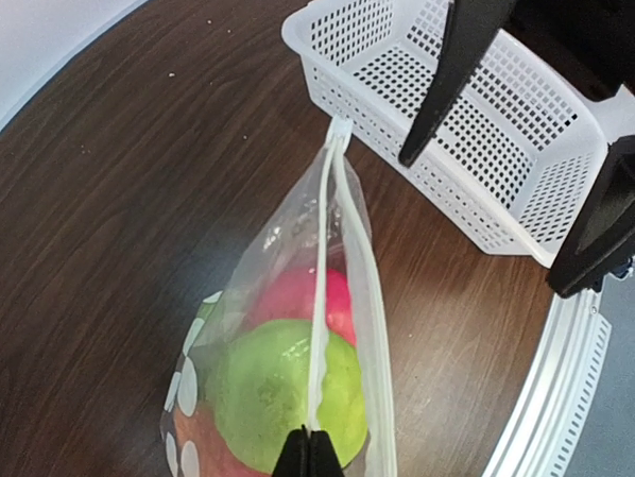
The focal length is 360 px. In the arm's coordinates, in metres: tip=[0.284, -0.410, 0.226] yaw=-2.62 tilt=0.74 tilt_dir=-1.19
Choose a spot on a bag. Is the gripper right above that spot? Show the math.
Bag: pixel (229, 413)
Where the gripper would land: (275, 395)
Offset right in the picture ≈ -0.027 m
Offset up in the picture ≈ 0.003 m
Picture right, in the arm's axes = (cos(yaw), sin(yaw)) = (cos(-2.62), sin(-2.62)) = (-0.867, -0.498)
Picture up, in the arm's axes = (-sin(yaw), cos(yaw)) = (0.498, -0.867)
Move = offset right × picture right + offset up × picture up = -0.027 × (-0.867, -0.498) + 0.003 × (0.498, -0.867) = (0.025, 0.011) m
New position = tip + move = (0.284, -0.410) + (0.025, 0.011) = (0.309, -0.399) m
Distance to move = √(0.025² + 0.011²) = 0.027 m
Lined up (within 0.02 m)? 0.027 ≥ 0.02, so no
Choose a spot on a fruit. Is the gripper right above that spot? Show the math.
Fruit: pixel (256, 387)
Where the gripper would land: (275, 395)
Offset right in the picture ≈ -0.015 m
Offset up in the picture ≈ 0.016 m
Picture right, in the arm's axes = (cos(yaw), sin(yaw)) = (cos(-2.62), sin(-2.62)) = (-0.867, -0.498)
Picture up, in the arm's axes = (-sin(yaw), cos(yaw)) = (0.498, -0.867)
Move = offset right × picture right + offset up × picture up = -0.015 × (-0.867, -0.498) + 0.016 × (0.498, -0.867) = (0.021, -0.006) m
New position = tip + move = (0.284, -0.410) + (0.021, -0.006) = (0.305, -0.416) m
Distance to move = √(0.021² + (-0.006)²) = 0.022 m
Lined up (within 0.02 m)? 0.022 ≥ 0.02, so no
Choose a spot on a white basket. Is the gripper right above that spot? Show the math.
White basket: pixel (511, 164)
Where the gripper would land: (275, 395)
Offset right in the picture ≈ 0.291 m
Offset up in the picture ≈ 0.266 m
Picture right, in the arm's axes = (cos(yaw), sin(yaw)) = (cos(-2.62), sin(-2.62)) = (-0.867, -0.498)
Picture up, in the arm's axes = (-sin(yaw), cos(yaw)) = (0.498, -0.867)
Move = offset right × picture right + offset up × picture up = 0.291 × (-0.867, -0.498) + 0.266 × (0.498, -0.867) = (-0.120, -0.376) m
New position = tip + move = (0.284, -0.410) + (-0.120, -0.376) = (0.164, -0.786) m
Distance to move = √((-0.120)² + (-0.376)²) = 0.395 m
Lined up (within 0.02 m)? 0.395 ≥ 0.02, so no
